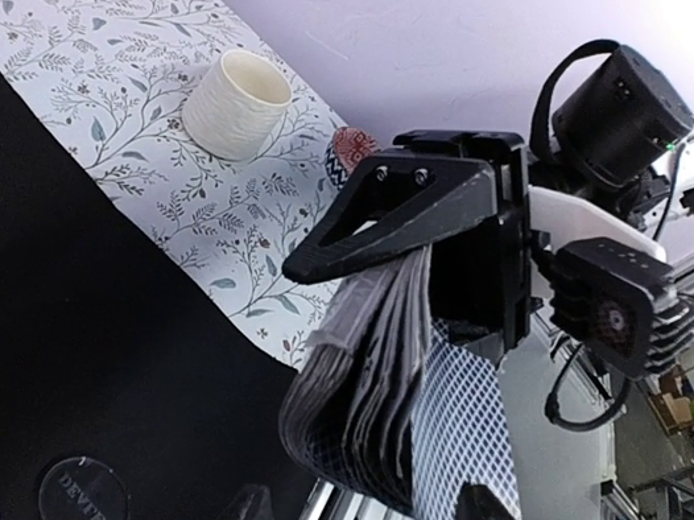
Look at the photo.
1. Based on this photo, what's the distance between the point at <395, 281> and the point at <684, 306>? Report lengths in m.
It comes to 0.091 m.
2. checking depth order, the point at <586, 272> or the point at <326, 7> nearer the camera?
It looks like the point at <586, 272> is nearer.
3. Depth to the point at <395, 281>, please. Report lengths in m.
Close to 0.135 m.
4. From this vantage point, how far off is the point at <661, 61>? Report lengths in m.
Looks like 0.520 m.
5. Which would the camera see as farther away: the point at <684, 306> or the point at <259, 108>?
The point at <259, 108> lies farther out.
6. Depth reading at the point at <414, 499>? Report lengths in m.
The point at <414, 499> sits about 0.099 m away.
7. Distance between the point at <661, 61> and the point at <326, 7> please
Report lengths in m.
roughly 0.543 m
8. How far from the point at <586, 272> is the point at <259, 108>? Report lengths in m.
I'd say 0.367 m.
